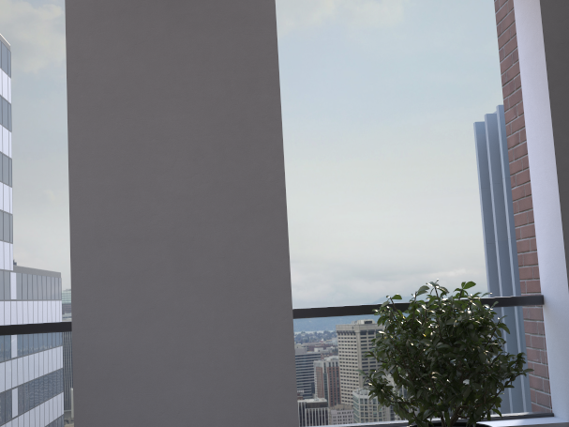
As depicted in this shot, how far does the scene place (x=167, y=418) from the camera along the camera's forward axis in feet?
12.3

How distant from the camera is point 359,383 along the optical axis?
416 cm

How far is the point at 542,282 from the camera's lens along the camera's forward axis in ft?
13.9

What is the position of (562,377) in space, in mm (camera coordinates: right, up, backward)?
(1344, -791, -4050)

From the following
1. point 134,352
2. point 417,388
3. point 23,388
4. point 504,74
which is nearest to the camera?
point 417,388

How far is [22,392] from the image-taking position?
4051mm

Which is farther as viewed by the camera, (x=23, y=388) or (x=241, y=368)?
(x=23, y=388)

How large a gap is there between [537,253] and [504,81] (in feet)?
3.31

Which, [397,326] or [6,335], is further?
[6,335]

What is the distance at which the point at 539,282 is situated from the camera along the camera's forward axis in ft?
14.1

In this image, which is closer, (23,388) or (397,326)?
(397,326)

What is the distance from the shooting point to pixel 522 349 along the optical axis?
422cm

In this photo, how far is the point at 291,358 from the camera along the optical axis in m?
3.81

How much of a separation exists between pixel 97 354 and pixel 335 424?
4.00 ft

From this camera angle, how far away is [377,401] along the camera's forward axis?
4.15 meters

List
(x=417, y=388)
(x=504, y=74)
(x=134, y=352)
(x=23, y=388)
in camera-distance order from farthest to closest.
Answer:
(x=504, y=74) > (x=23, y=388) > (x=134, y=352) > (x=417, y=388)

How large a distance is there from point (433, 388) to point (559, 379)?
2.87ft

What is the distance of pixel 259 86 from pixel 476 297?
1391mm

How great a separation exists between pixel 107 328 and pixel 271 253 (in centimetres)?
82

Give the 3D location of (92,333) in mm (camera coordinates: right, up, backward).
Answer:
(-866, -540, -3762)

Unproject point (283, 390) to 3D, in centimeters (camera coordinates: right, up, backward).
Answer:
(0, -80, -379)

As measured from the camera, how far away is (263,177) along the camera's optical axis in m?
3.88

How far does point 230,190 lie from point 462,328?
1219mm
